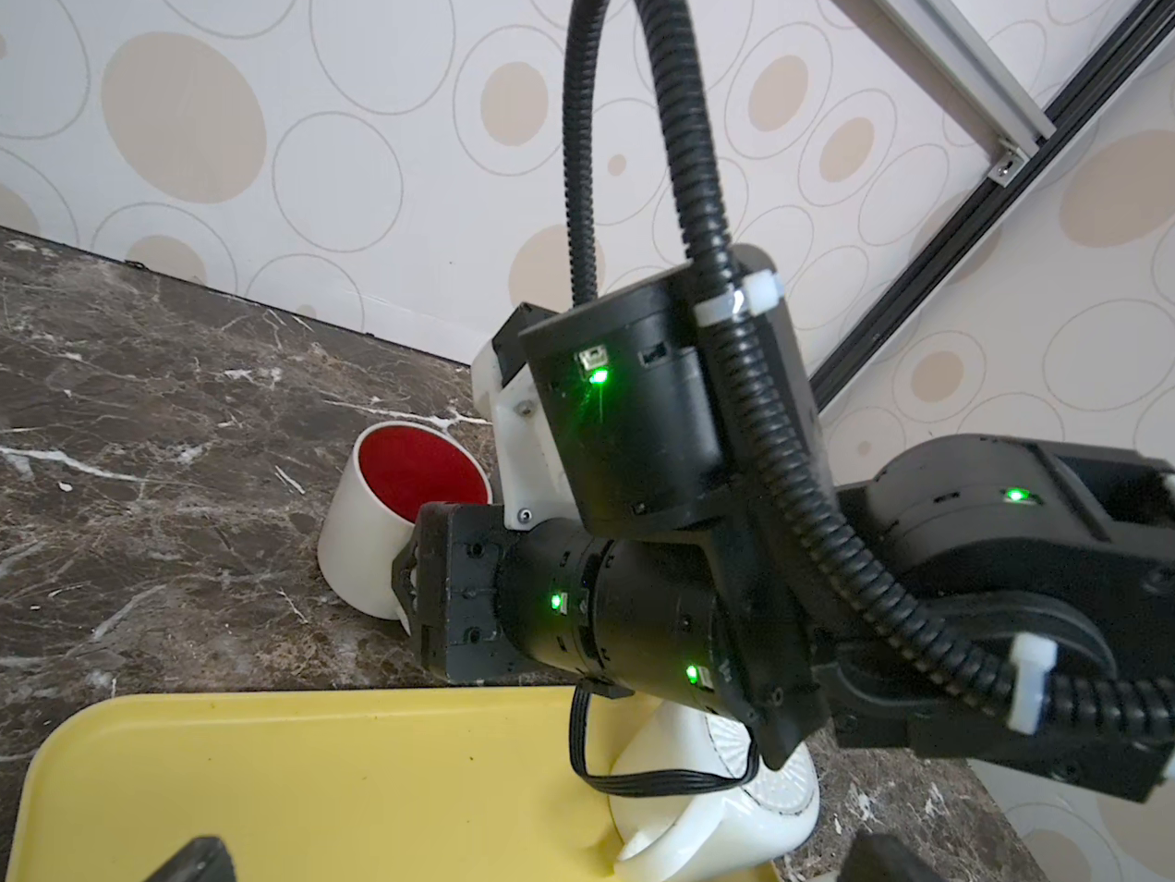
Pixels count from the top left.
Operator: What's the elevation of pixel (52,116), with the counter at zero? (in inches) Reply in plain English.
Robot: Pixel (52,116) is 2.6in above the counter.
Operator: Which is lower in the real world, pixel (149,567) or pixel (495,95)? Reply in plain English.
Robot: Of pixel (149,567) and pixel (495,95), pixel (149,567) is lower.
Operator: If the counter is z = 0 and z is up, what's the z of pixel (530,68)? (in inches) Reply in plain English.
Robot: Relative to the counter, the height of pixel (530,68) is 9.2in.
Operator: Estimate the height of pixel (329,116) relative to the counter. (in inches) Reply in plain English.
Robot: Relative to the counter, the height of pixel (329,116) is 5.4in.
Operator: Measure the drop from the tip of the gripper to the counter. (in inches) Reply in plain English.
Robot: To bring its tips level with the counter, the hand must descend 8.3in.
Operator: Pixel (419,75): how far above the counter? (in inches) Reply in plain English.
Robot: Relative to the counter, the height of pixel (419,75) is 7.5in.
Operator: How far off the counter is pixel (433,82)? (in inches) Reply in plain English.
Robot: Relative to the counter, the height of pixel (433,82) is 7.6in.
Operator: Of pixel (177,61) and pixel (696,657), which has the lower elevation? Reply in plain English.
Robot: The one that's lower is pixel (177,61).
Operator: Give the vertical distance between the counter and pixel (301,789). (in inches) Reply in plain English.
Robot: Measured up from the counter, pixel (301,789) is at 0.0in.
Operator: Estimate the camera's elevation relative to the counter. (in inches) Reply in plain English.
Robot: The camera is 11.8in above the counter.
